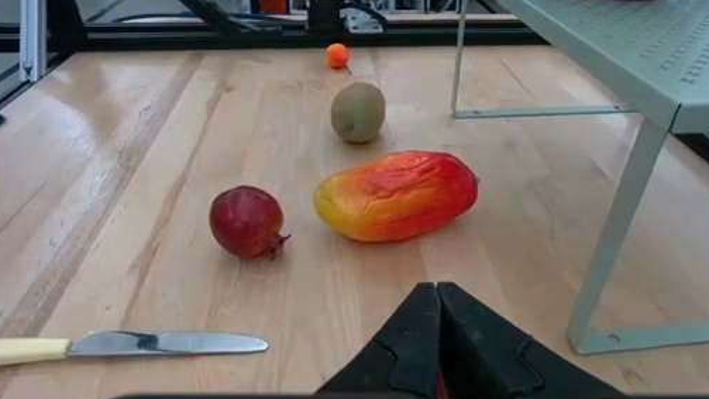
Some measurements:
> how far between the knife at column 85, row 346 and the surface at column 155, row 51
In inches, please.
Approximately 21.8 inches
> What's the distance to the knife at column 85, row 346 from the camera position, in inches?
Approximately 10.4 inches
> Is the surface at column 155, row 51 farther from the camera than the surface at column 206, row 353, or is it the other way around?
The surface at column 155, row 51
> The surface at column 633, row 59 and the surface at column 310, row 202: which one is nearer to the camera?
The surface at column 633, row 59
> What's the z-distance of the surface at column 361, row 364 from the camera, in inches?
Approximately 2.5 inches
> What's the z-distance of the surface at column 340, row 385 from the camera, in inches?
Approximately 2.3 inches
